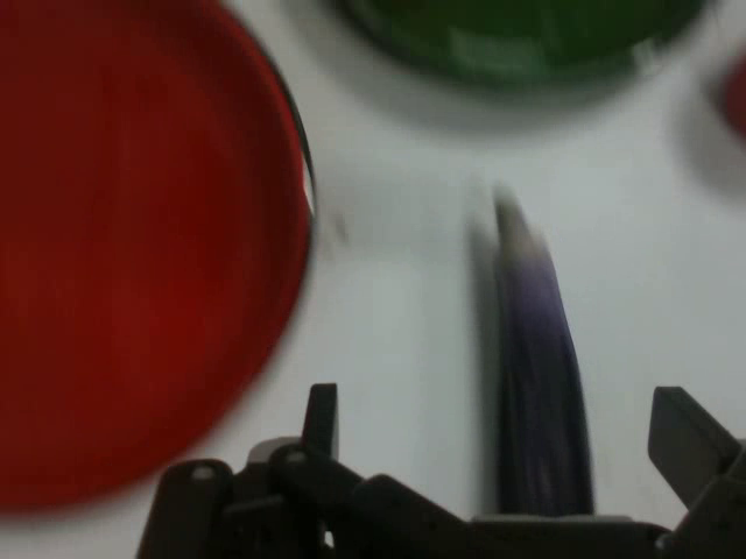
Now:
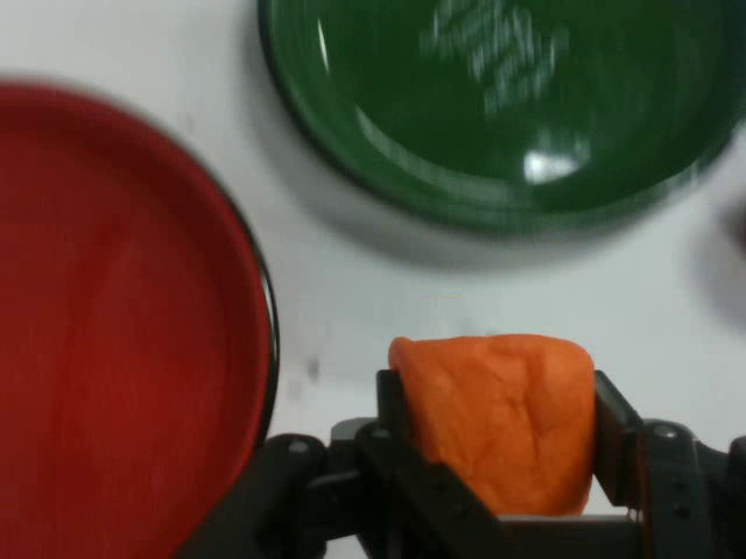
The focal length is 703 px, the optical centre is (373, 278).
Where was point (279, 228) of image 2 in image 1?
[304, 105]
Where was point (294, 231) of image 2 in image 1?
[318, 107]
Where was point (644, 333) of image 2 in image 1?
[634, 191]
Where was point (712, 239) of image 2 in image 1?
[696, 106]
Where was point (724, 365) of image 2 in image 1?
[705, 217]
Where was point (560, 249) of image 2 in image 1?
[560, 119]
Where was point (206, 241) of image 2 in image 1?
[244, 110]
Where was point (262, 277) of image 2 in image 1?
[298, 139]
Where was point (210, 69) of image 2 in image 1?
out of view
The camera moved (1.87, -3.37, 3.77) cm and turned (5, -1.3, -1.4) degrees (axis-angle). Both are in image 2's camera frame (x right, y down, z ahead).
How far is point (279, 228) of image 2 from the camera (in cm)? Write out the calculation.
In image 1: (304, 105)
Lens distortion: small
Corrected for the turn = (304, 105) rotated by (-5, 1.3, 1.4) degrees = (325, 168)
Parallax in y = 168 - 228 = -60 px
Pixels from centre = 168 - 278 = -110 px
Depth = (focal length * move down - pixels from centre * move ahead) / parallax = (703 * (-3.37) - (-110) * 3.77) / (-60) = (-2369.11 - (-414.7)) / (-60) = -1954.41 / (-60) = 32.6 cm
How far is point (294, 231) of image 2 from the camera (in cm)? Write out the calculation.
In image 1: (318, 107)
Lens distortion: small
Corrected for the turn = (318, 107) rotated by (-5, 1.3, 1.4) degrees = (338, 170)
Parallax in y = 170 - 231 = -61 px
Pixels from centre = 170 - 278 = -108 px
Depth = (focal length * move down - pixels from centre * move ahead) / parallax = (703 * (-3.37) - (-108) * 3.77) / (-61) = (-2369.11 - (-407.16)) / (-61) = -1961.95 / (-61) = 32.2 cm
